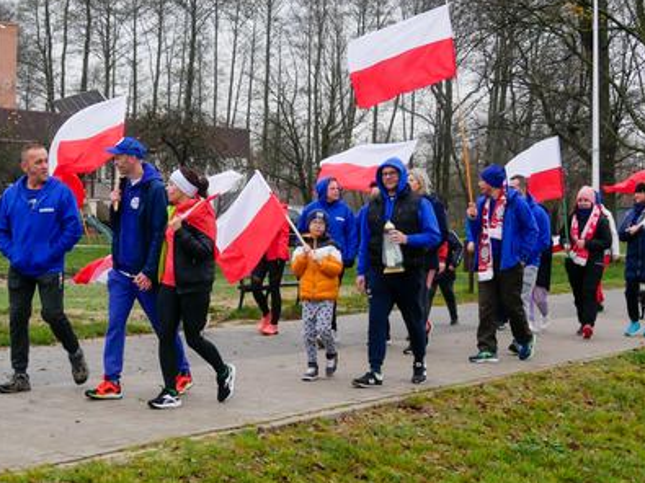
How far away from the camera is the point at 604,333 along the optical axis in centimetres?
1449

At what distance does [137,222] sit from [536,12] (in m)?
23.2

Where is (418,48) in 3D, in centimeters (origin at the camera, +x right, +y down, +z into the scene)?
(110, -221, 1286)

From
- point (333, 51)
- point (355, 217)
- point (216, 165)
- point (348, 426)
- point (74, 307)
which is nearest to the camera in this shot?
point (348, 426)

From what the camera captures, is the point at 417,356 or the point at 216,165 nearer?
the point at 417,356

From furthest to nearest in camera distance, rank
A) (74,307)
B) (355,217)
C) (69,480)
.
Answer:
(74,307) > (355,217) > (69,480)

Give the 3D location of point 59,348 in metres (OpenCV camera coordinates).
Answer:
(-2.65, 1.08, 11.22)

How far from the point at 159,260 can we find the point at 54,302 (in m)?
0.92

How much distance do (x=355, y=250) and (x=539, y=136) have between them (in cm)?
2269

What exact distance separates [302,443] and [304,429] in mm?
365

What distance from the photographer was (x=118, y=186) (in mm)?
8267

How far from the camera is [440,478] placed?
7.09 metres

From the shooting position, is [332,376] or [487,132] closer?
[332,376]

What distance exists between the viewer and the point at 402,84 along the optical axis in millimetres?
12804

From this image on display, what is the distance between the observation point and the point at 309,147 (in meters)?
48.4

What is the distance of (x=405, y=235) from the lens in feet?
30.1

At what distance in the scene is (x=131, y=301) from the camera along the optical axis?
833cm

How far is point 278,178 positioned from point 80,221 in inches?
1381

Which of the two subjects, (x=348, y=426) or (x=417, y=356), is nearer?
(x=348, y=426)

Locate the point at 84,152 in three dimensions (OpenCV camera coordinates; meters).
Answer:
(-2.43, -0.91, 11.30)

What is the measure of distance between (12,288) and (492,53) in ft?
78.8

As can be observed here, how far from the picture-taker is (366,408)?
8392mm

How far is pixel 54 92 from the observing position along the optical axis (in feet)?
177
